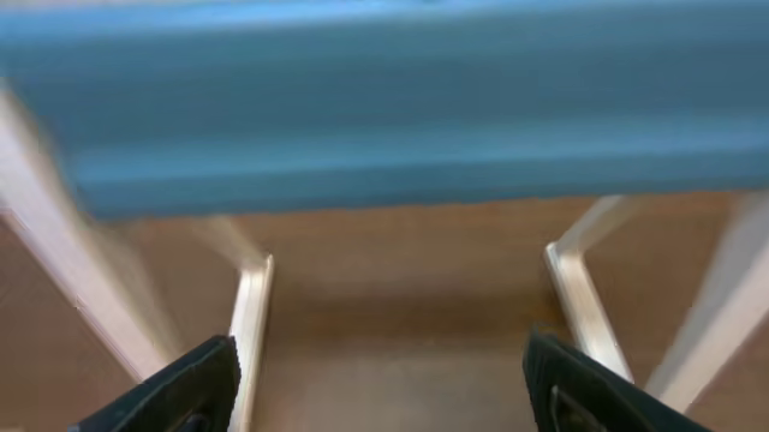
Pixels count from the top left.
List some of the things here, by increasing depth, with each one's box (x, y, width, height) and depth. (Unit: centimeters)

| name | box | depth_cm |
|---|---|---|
| white wooden frame | [0, 91, 274, 341] | 16.6 |
| white wooden frame | [546, 191, 223, 222] | 17.5 |

